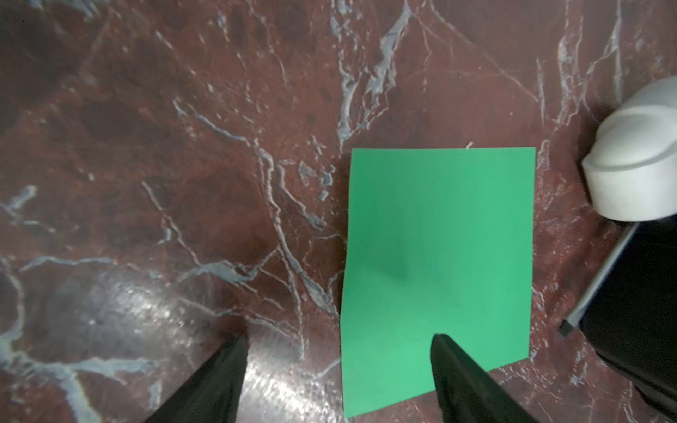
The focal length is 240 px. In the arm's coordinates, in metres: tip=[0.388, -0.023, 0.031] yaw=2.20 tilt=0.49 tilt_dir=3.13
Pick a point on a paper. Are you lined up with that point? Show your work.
Paper: at (440, 207)
Where the gripper would land: (328, 324)
Error right in the image ≈ 0.058 m
Error up in the image ≈ 0.049 m
Image right, in the arm's axes = (cos(yaw), sin(yaw)) = (cos(2.20), sin(2.20)) = (-0.589, 0.808)
Image up, in the arm's axes = (-sin(yaw), cos(yaw)) = (-0.808, -0.589)
Move = error right * image right + error up * image up = 0.058 * (-0.589, 0.808) + 0.049 * (-0.808, -0.589) = (-0.074, 0.018) m
New position = tip + move = (0.388, -0.023) + (-0.074, 0.018) = (0.314, -0.005) m
Distance to move = sqrt((-0.074)^2 + 0.018^2) = 0.076 m
Lined up (within 0.02 m)? 0.076 >= 0.02, so no
